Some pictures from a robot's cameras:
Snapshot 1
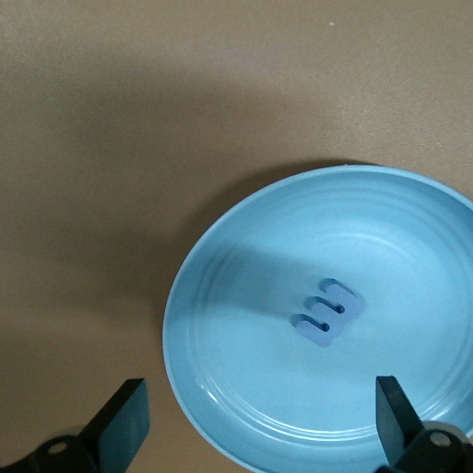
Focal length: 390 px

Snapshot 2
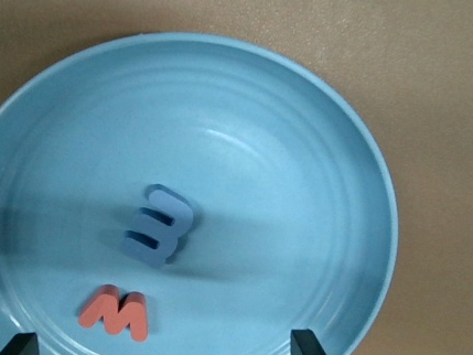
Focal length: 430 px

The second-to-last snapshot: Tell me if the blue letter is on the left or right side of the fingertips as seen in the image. right
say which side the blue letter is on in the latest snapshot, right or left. left
